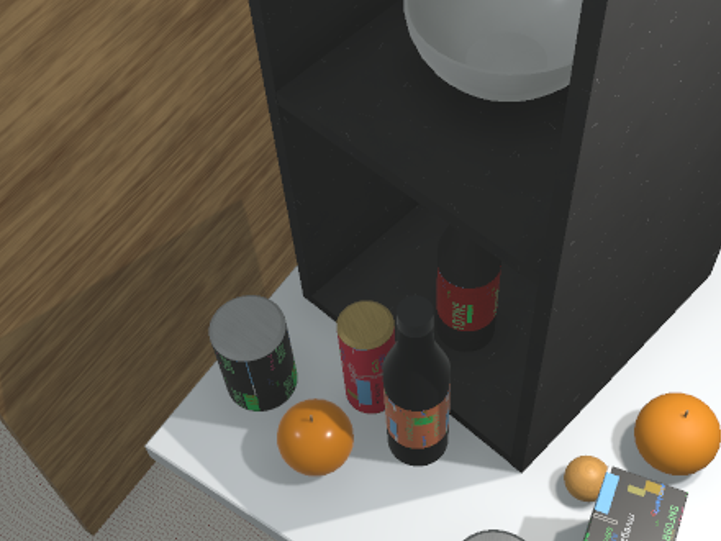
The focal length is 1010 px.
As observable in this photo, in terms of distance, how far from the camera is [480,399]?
1.001 metres

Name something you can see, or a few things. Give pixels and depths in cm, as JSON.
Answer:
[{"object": "bottle", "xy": [417, 387], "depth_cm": 85.9}, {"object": "ball", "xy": [585, 477], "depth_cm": 91.9}, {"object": "can", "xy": [364, 353], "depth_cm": 91.3}]

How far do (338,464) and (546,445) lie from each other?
0.203 meters

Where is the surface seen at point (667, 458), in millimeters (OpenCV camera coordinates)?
(278, 170, 916)

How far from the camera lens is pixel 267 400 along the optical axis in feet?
3.289

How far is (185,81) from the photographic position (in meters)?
1.365

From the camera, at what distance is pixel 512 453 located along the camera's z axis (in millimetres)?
954

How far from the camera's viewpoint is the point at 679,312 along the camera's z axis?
106.4 cm

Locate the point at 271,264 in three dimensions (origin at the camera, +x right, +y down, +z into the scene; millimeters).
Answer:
(-162, -10, 1824)

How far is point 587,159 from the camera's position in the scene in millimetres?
613

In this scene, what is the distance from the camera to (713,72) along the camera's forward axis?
69.8cm

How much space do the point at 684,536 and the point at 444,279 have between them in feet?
1.052

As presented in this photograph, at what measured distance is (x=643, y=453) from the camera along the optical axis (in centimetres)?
93.8
